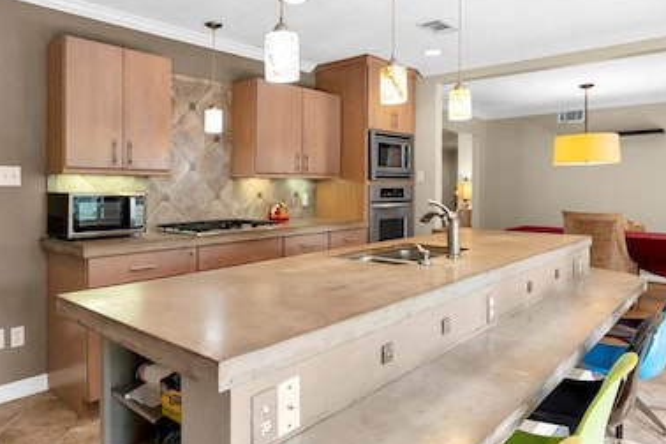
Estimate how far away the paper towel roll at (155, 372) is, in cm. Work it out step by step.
Edges: (137, 367), (173, 372)
Physical size ~ 10.4 cm
Size in the image = sqrt((173 - 137)**2 + (372 - 367)**2) = 36 px
Focal length ~ 540 px
Depth = focal length * physical size / size in the image = 540 * 10.4 / 36 = 156.0 cm
